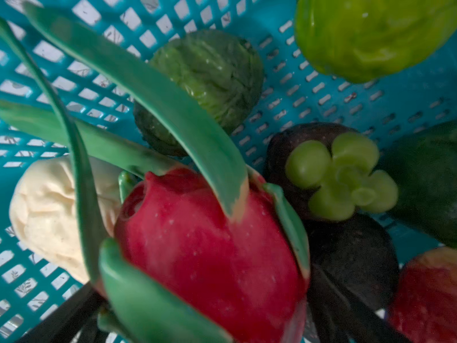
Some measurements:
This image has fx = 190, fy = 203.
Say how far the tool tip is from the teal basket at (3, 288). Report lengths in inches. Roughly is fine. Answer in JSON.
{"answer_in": 5}

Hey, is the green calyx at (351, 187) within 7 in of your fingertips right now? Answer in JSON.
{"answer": true}

